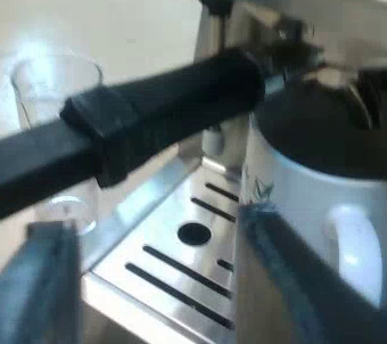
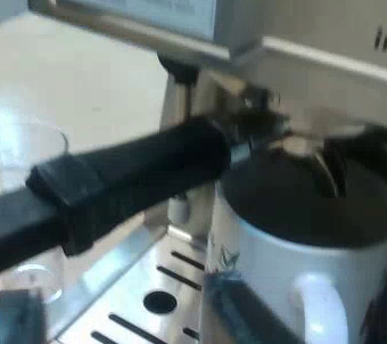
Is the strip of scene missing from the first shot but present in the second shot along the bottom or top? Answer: top
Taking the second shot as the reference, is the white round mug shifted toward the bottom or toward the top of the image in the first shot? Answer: toward the top
